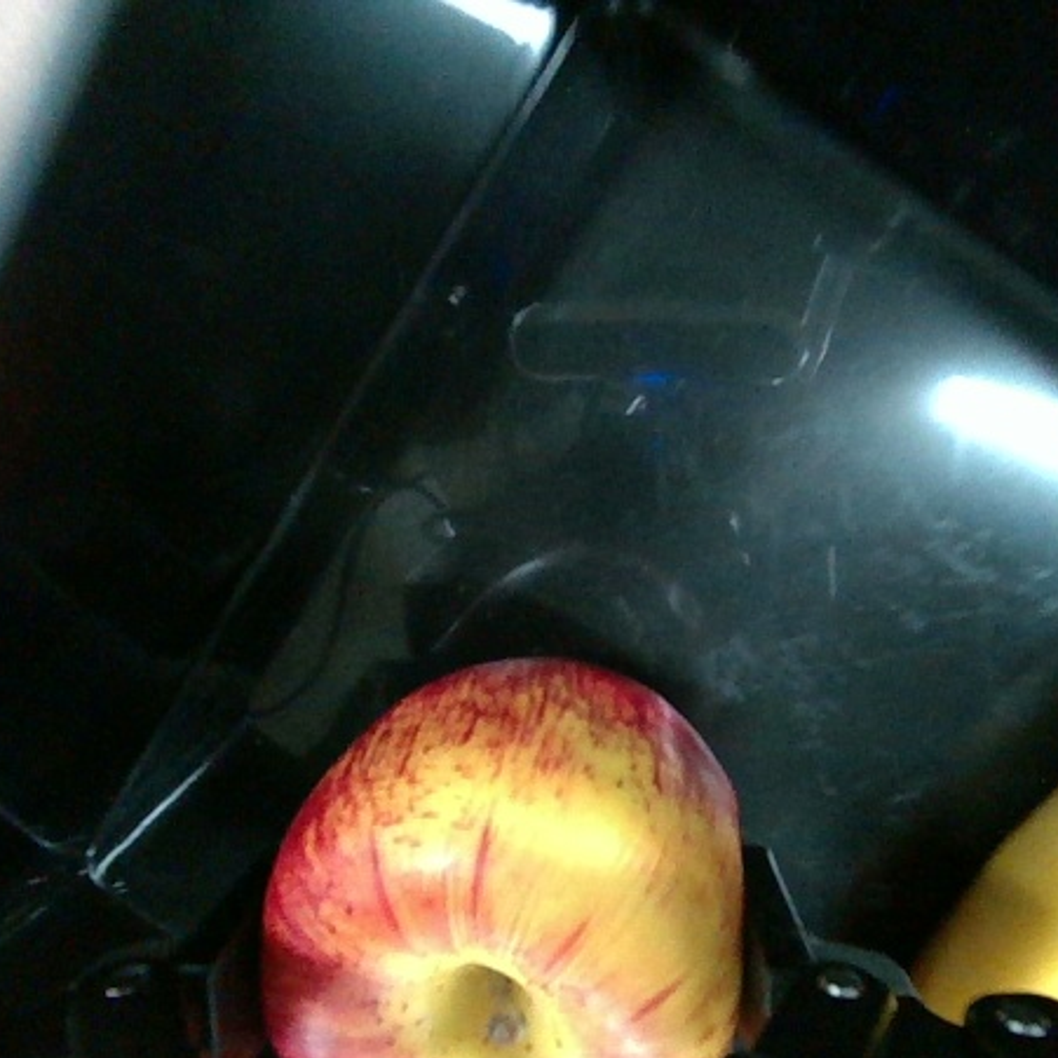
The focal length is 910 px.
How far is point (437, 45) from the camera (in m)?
0.130
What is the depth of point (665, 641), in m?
0.186
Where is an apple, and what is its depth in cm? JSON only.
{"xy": [503, 920], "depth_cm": 12.3}
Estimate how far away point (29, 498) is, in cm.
11.1
